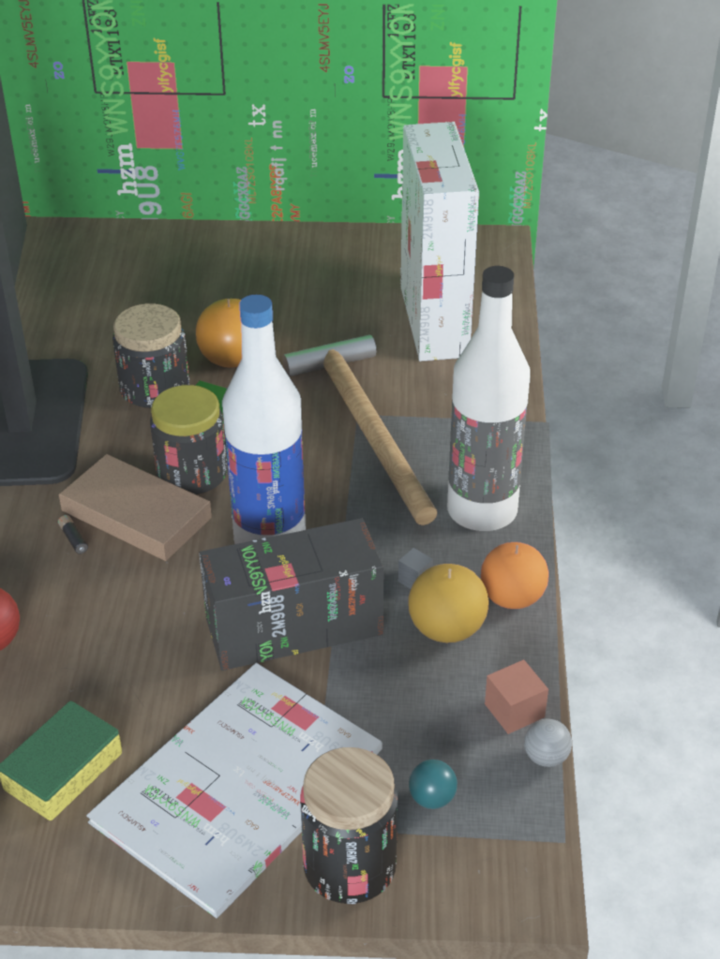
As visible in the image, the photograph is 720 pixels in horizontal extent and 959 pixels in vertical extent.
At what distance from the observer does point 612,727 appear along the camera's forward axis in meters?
2.415

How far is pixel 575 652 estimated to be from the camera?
99.82 inches

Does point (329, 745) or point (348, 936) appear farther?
point (329, 745)

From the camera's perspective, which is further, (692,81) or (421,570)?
(692,81)

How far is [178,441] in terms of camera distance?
1577mm

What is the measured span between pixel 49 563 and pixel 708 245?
1.628m

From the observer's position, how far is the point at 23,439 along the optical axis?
1.691m

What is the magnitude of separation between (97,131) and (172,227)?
16.2cm

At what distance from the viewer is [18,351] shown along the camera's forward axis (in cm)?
164.1

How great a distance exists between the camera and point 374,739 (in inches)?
53.94

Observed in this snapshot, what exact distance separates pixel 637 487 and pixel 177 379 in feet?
4.402

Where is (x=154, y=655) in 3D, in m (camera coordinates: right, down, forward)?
(-0.201, 0.172, 1.463)

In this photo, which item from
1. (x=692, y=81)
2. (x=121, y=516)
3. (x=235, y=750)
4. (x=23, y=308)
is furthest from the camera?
(x=692, y=81)

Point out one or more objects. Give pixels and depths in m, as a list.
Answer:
- box (292, 593): 1.403 m
- ball (432, 784): 1.299 m

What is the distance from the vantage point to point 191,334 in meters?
1.855

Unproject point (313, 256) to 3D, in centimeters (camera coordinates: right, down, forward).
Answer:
(-6.2, -29.7, 198.4)

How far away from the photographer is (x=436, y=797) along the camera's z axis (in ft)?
4.264

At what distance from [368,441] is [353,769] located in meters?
0.550
